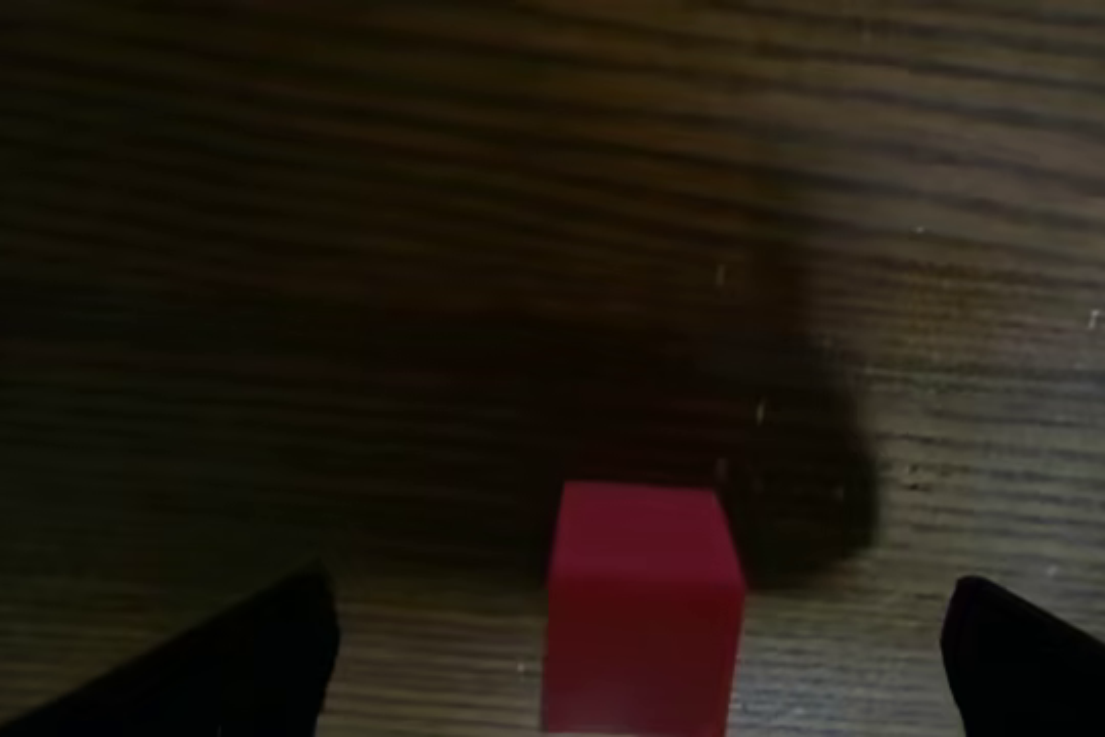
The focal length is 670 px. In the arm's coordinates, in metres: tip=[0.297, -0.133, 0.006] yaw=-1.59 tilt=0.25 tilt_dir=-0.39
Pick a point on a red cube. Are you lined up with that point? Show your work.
Red cube: at (643, 607)
Going straight down, the gripper lands at: (633, 615)
Offset right in the image ~ 0.001 m
Offset up in the image ~ 0.008 m
Image right, in the arm's axes = (cos(yaw), sin(yaw)) = (cos(-1.59), sin(-1.59)) = (-0.019, -1.000)
Image up, in the arm's axes = (-sin(yaw), cos(yaw)) = (1.000, -0.019)
Move = offset right * image right + offset up * image up = 0.001 * (-0.019, -1.000) + 0.008 * (1.000, -0.019) = (0.008, -0.001) m
New position = tip + move = (0.297, -0.133) + (0.008, -0.001) = (0.305, -0.134) m
Distance to move = sqrt(0.008**2 + (-0.001)**2) = 0.008 m
Lined up (within 0.02 m)? 0.008 < 0.02, so yes
